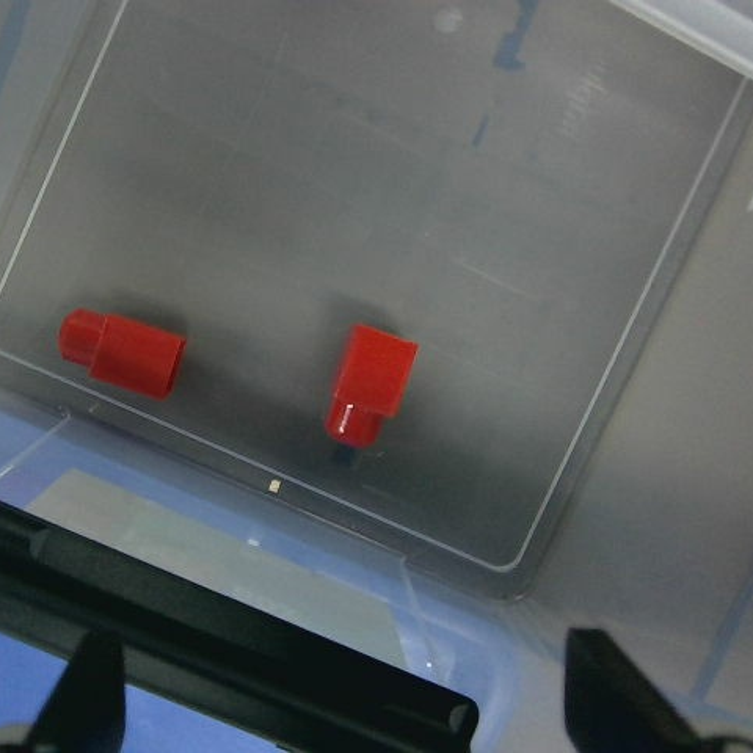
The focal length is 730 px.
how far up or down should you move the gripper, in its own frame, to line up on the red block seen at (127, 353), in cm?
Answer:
5.0cm up
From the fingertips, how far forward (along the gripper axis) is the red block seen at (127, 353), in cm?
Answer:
19.1cm
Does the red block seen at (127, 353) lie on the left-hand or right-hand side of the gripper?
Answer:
left
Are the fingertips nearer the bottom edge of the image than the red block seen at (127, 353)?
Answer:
yes
